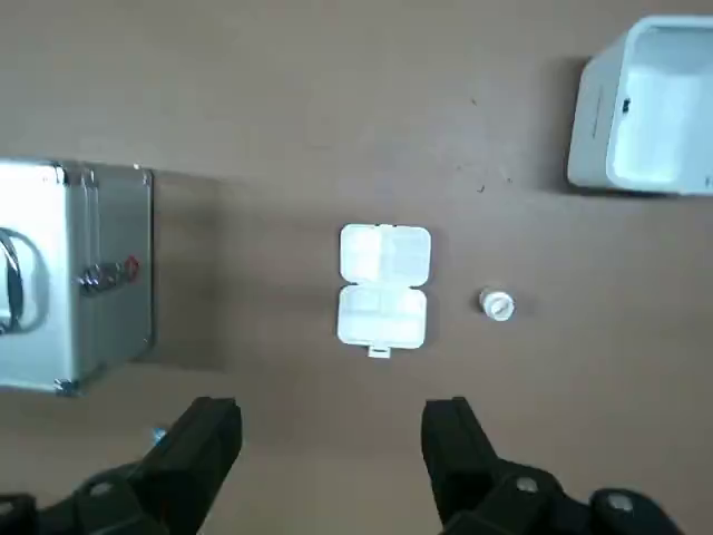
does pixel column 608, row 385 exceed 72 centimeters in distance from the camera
no
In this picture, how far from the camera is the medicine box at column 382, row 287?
~54.6 centimeters
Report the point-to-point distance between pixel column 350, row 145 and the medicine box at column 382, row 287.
~18.0 centimeters
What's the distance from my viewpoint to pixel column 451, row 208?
~53.4 centimeters
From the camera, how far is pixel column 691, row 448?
~55.8 centimeters
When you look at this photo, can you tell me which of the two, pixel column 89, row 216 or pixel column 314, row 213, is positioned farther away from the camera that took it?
pixel column 314, row 213
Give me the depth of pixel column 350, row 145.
~53.1 centimeters
